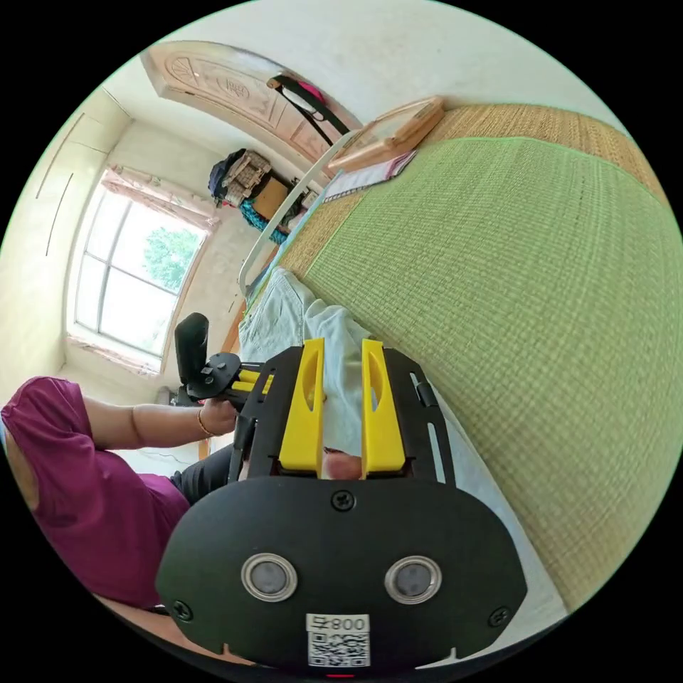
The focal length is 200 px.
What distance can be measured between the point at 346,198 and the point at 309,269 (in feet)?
0.797

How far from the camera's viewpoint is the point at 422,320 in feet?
0.687

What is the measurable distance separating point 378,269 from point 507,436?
26.3cm

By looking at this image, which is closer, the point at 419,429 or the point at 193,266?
the point at 419,429

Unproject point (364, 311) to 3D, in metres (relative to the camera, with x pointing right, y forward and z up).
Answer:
(0.029, 0.278, 0.052)

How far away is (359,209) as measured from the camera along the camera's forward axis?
388mm

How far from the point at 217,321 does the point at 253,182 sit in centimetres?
207.7

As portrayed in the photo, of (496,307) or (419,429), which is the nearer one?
(419,429)

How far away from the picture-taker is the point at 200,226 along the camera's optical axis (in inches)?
68.20

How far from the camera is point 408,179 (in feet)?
0.999

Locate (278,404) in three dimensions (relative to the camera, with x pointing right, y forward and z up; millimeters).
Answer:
(-27, 78, -23)

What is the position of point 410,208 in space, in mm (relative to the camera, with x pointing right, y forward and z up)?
(112, 276, 233)

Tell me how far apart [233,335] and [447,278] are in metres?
3.248

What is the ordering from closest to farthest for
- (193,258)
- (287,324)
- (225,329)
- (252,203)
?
(287,324), (252,203), (193,258), (225,329)

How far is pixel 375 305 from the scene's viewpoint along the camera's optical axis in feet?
0.879

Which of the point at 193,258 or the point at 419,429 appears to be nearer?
the point at 419,429

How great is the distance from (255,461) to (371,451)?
3.9 centimetres

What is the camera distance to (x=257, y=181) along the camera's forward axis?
1.290 metres

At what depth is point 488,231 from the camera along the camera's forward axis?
0.173 metres

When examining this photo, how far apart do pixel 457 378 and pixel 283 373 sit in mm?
152

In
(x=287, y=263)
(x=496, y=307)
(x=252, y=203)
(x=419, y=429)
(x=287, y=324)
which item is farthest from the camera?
(x=252, y=203)

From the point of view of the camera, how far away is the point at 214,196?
1250mm

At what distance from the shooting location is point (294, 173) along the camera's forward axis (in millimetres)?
1341
